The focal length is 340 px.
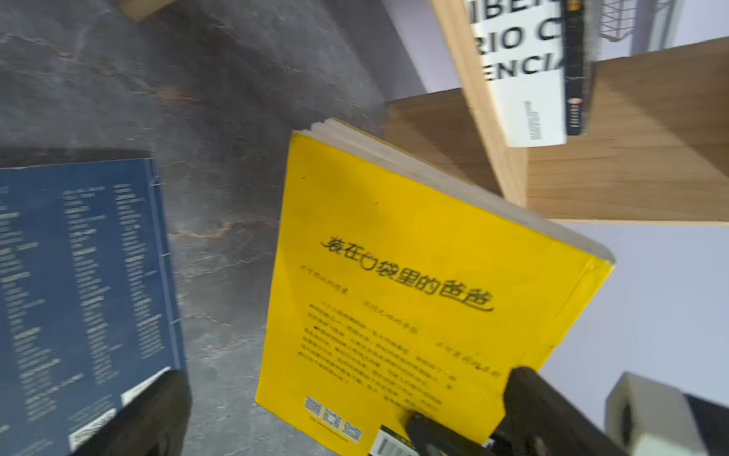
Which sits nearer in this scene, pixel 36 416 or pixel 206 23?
pixel 36 416

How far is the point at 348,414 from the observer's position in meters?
0.24

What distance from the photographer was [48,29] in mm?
183

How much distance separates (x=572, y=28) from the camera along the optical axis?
0.18 m

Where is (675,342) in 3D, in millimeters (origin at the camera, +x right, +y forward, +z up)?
(556, 677, -188)

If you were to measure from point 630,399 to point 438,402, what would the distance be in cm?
8.7

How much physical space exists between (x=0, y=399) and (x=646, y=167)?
1.814 feet

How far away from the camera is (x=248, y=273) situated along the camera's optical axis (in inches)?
12.97

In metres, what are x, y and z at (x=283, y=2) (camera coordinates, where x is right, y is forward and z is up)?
(-0.089, 0.350, 0.232)

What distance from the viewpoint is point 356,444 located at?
0.25 metres

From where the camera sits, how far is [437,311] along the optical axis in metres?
0.18

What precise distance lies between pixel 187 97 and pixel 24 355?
189 millimetres

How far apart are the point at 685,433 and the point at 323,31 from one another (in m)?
0.44

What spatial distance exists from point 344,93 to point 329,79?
3.6 centimetres

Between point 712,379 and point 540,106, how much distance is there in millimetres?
688

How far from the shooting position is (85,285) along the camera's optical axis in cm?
20.2

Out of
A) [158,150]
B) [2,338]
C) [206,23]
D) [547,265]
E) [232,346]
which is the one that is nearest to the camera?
[547,265]

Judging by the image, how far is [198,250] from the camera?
0.28 m

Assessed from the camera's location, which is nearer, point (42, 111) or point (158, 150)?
point (42, 111)

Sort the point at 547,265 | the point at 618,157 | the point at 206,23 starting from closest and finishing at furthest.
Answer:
1. the point at 547,265
2. the point at 206,23
3. the point at 618,157

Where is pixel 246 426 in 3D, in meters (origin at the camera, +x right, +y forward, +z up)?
(-0.115, 0.337, -0.176)

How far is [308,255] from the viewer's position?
0.19 meters

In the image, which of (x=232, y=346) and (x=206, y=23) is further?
(x=232, y=346)
